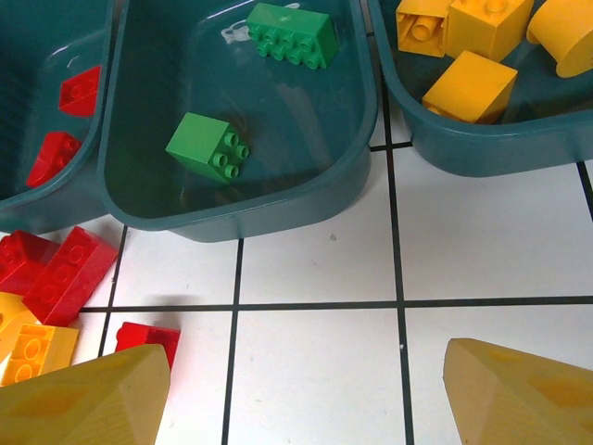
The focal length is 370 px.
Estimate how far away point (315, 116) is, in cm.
25.7
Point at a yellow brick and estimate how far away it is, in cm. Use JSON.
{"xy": [473, 92], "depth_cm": 19.3}
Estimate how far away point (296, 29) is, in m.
0.25
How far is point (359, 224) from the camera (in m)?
0.22
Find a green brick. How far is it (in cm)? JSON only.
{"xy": [299, 36], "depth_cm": 25.3}
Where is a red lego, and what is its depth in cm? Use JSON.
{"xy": [70, 277], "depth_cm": 25.6}
